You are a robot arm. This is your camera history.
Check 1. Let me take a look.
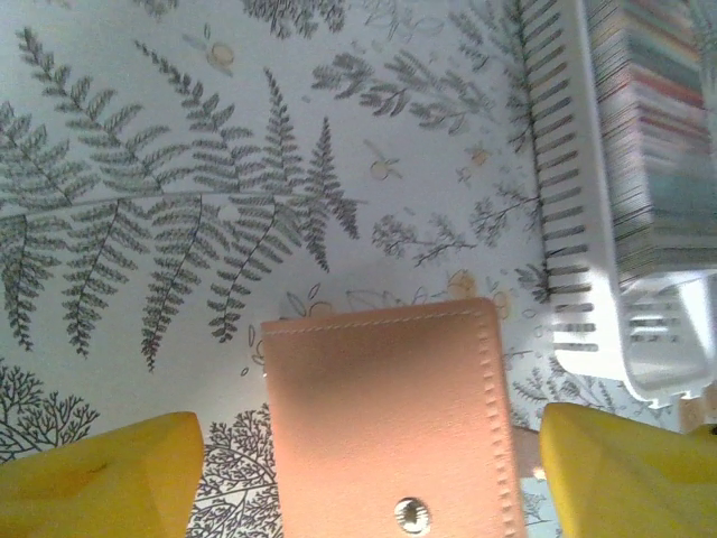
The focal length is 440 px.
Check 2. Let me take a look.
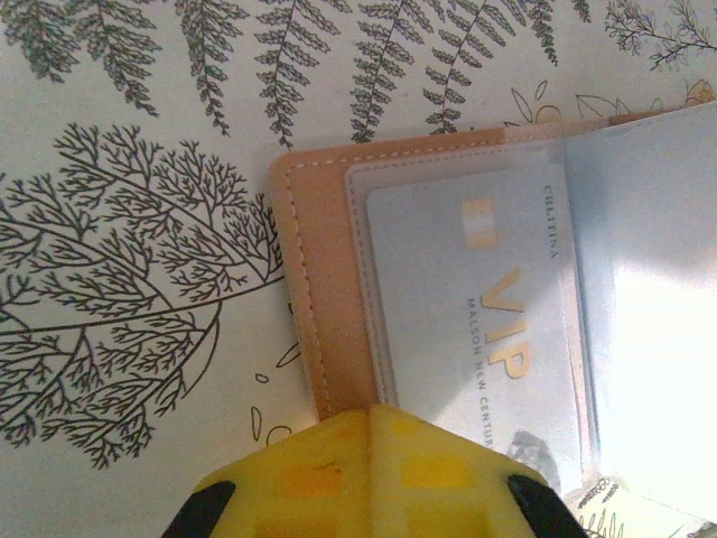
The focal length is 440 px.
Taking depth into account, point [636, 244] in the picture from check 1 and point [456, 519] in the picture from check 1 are 15 cm apart.
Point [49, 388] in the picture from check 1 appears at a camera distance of 11 cm.
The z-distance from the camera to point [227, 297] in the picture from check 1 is 14 cm.
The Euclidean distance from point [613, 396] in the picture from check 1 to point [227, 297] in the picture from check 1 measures 23 cm.
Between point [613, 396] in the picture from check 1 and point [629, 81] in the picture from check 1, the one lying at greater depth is point [613, 396] in the picture from check 1.
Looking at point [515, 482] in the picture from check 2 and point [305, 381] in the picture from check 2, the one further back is point [305, 381] in the picture from check 2.
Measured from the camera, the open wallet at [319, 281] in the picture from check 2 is 9 cm away.
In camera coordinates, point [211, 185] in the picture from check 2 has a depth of 8 cm.
